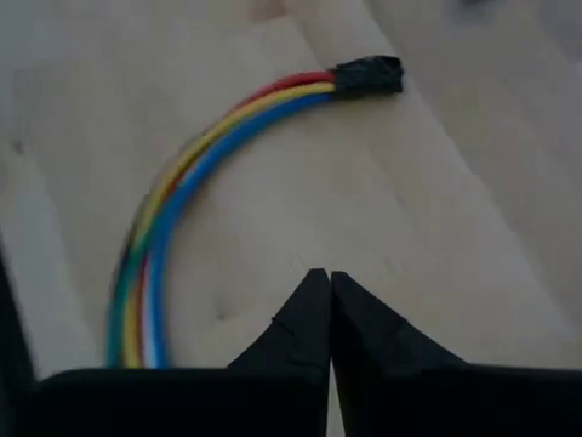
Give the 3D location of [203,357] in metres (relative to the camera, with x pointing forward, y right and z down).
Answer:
(0.192, -0.043, 0.068)

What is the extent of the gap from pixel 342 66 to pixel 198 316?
0.154 m

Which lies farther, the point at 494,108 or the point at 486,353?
the point at 494,108

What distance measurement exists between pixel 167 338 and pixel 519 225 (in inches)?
7.42

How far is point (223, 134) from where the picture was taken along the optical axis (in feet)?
0.707

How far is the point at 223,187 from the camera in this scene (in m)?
0.214

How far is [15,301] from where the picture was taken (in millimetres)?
204

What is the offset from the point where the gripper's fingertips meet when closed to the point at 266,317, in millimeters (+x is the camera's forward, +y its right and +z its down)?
(87, -22, 30)

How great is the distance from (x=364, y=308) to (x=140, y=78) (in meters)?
0.214

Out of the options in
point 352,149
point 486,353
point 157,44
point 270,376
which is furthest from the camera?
point 157,44

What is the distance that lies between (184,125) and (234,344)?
0.406ft

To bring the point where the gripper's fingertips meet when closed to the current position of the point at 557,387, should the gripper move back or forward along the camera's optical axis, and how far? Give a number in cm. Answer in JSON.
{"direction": "back", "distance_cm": 7.6}

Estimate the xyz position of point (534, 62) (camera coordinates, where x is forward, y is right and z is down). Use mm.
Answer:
(226, 140, -90)

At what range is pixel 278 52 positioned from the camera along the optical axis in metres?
0.234

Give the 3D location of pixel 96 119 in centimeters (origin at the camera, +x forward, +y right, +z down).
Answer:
(22.9, -11.4, -5.8)

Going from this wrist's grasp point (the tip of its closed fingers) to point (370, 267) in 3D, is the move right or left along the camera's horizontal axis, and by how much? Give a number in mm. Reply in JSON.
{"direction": "right", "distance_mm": 31}

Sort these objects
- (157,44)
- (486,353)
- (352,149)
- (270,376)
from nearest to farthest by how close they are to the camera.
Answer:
(270,376), (486,353), (352,149), (157,44)

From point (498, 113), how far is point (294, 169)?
4.68 inches

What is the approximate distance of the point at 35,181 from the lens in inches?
8.67

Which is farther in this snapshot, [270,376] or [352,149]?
[352,149]

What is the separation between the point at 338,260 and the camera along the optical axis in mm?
202

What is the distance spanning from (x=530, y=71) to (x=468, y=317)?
146 mm

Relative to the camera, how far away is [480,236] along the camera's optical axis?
202 mm

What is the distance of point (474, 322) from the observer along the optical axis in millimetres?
192

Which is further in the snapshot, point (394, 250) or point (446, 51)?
point (446, 51)

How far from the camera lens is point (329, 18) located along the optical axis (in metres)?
0.239

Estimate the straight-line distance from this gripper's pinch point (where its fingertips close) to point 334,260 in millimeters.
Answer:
94
